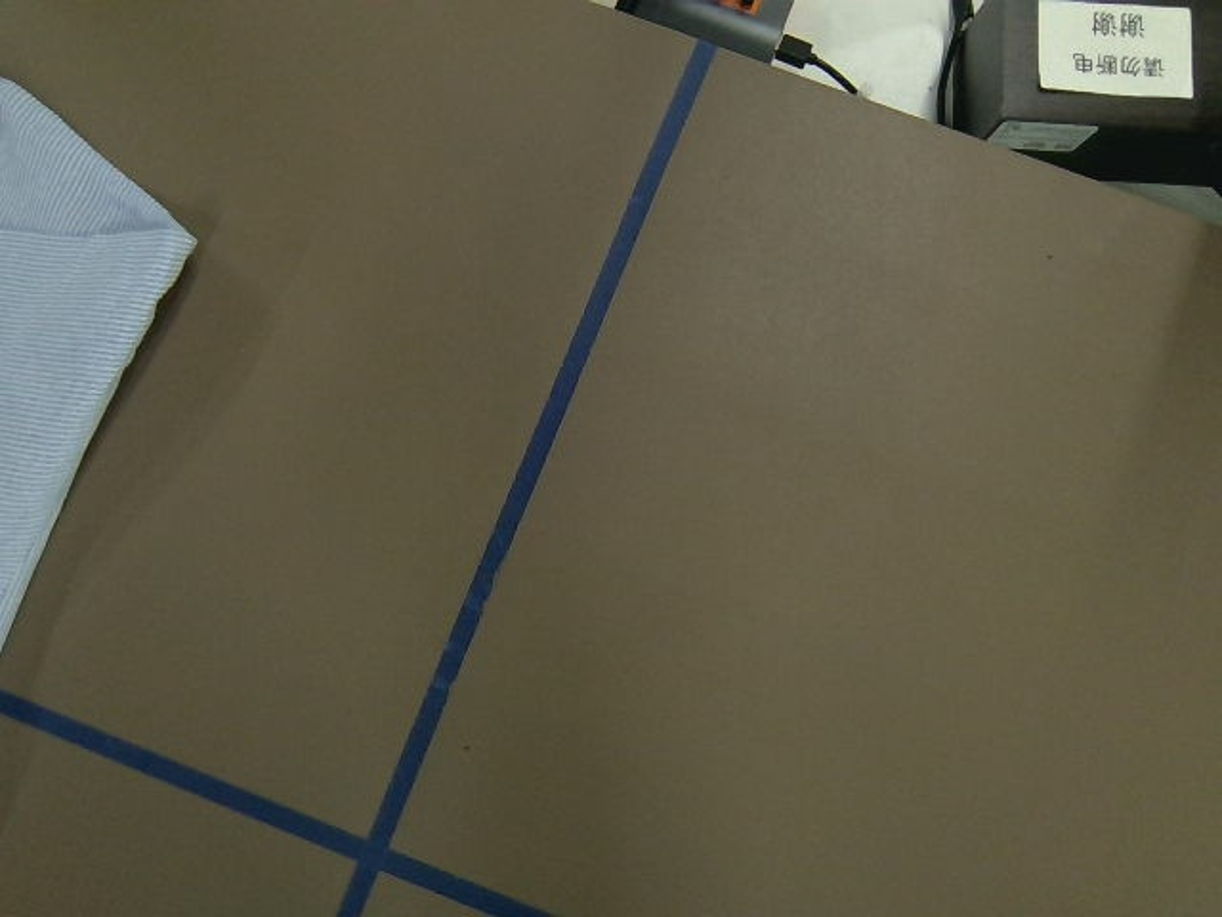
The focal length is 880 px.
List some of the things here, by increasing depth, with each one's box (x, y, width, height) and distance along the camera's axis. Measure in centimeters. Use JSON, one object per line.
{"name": "light blue cloth", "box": [0, 80, 195, 566], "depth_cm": 39.8}
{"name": "black box", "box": [953, 0, 269, 187], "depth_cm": 45.5}

